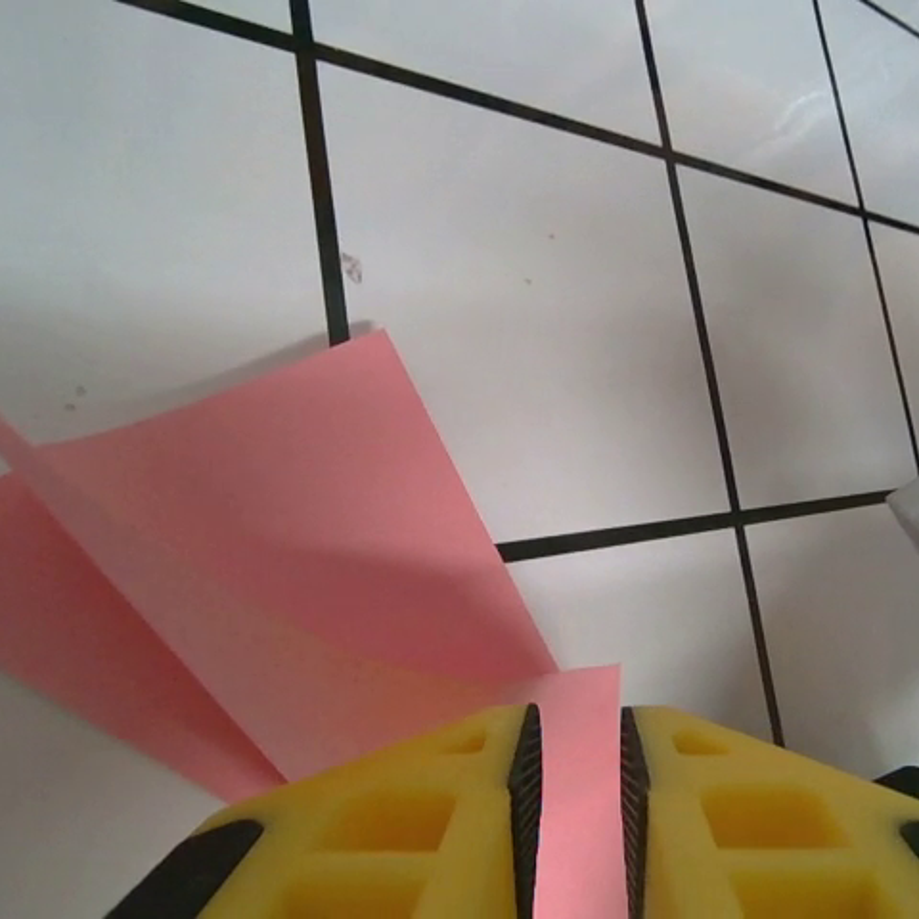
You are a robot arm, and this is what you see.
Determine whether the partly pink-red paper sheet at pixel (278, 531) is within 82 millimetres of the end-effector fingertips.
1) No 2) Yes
2
